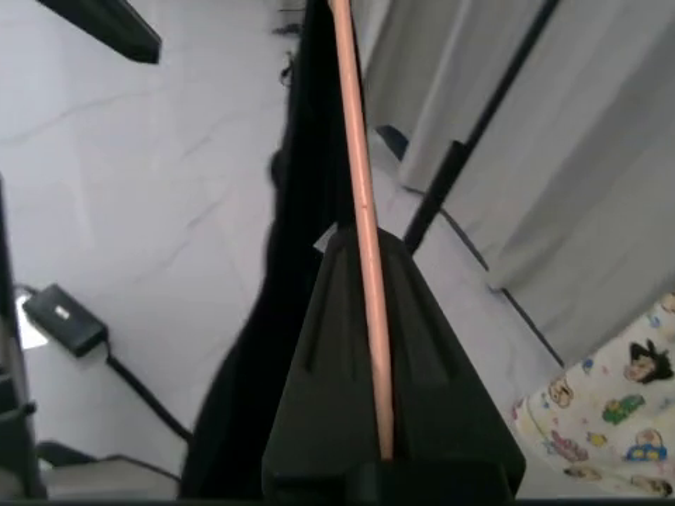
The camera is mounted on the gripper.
Looking through the camera, point 214,86 is about 6.9ft away.
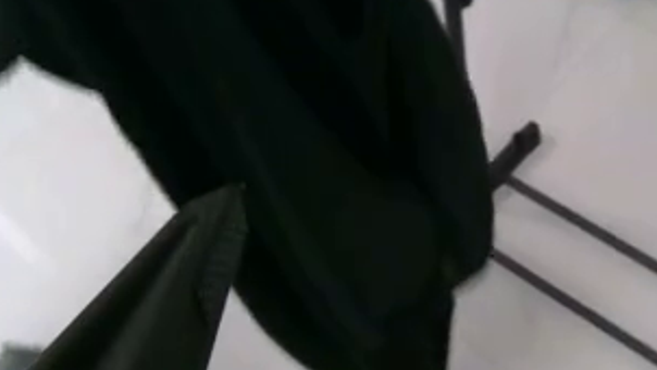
Looking through the camera, point 38,292 is about 4.5ft away.
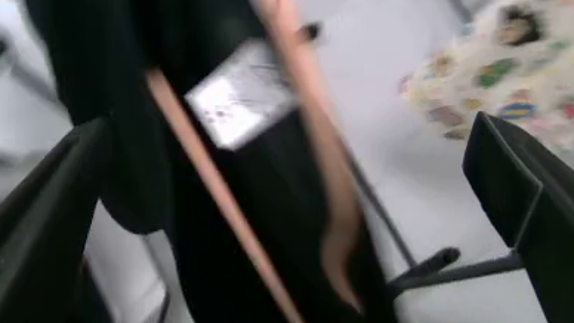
Looking through the camera, point 375,0 is about 5.0ft away.
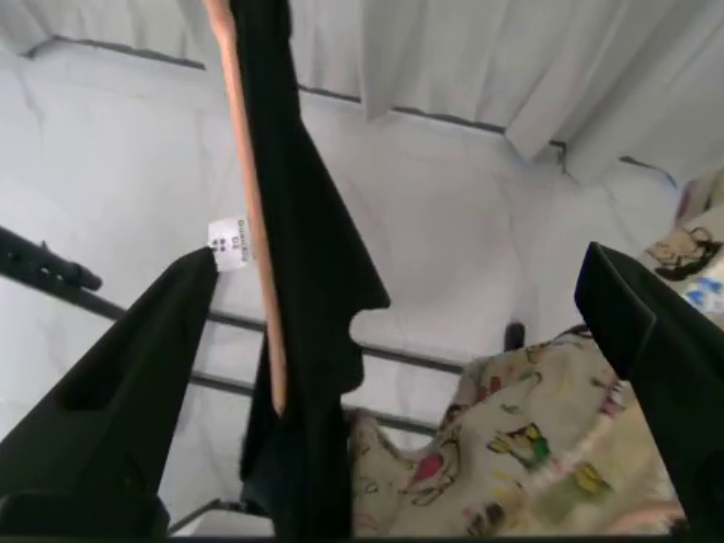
Looking through the camera, point 404,199 is about 4.0ft away.
